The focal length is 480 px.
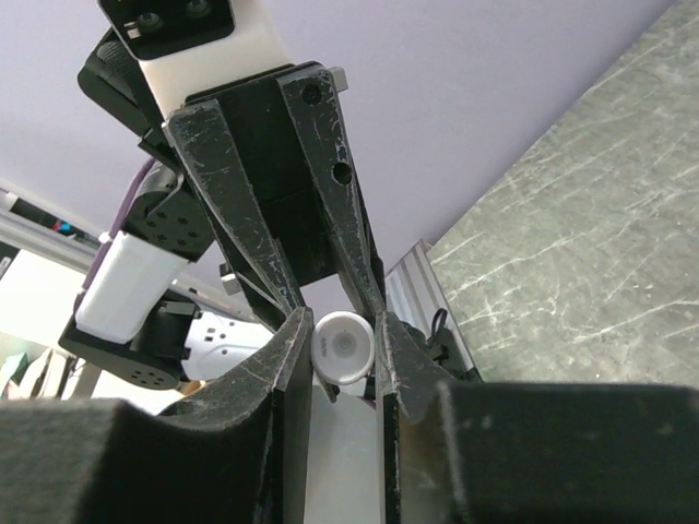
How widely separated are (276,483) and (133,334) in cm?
43.1

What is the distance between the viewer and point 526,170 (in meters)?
0.68

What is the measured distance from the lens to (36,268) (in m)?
2.60

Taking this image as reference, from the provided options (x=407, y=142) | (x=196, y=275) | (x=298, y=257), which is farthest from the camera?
(x=196, y=275)

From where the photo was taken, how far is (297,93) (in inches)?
7.38

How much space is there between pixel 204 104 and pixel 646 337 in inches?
17.41

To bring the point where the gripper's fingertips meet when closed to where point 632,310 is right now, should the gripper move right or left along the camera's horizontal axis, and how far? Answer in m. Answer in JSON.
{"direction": "right", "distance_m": 0.282}

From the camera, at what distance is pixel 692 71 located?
529 mm

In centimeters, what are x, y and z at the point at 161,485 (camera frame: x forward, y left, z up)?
(4.8, 1.9, -2.2)

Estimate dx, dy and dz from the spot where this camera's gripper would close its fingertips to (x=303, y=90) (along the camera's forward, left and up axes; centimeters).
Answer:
(3.9, 1.9, 8.6)

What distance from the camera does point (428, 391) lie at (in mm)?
80

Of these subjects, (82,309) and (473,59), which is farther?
(473,59)

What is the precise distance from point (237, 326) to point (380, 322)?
41.0cm

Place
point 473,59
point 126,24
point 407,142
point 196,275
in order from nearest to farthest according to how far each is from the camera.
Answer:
1. point 126,24
2. point 473,59
3. point 407,142
4. point 196,275

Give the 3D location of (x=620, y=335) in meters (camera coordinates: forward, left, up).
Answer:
(0.458, -0.270, -0.073)

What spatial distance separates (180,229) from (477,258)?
45.5 centimetres

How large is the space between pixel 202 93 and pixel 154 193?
0.15 m

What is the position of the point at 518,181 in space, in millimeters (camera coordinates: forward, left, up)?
(686, -248, 118)

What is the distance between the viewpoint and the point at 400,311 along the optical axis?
0.77 metres

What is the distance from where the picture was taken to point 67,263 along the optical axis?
0.71m

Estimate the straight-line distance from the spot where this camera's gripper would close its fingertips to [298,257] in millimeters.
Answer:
90

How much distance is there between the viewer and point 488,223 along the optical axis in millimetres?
696

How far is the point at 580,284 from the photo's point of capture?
20.58 inches

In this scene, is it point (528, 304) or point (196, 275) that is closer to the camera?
point (528, 304)

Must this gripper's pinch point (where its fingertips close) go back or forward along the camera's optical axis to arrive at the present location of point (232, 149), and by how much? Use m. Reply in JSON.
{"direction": "forward", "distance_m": 0.038}

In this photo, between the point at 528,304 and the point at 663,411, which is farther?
the point at 528,304

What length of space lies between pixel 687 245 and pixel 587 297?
0.11 m
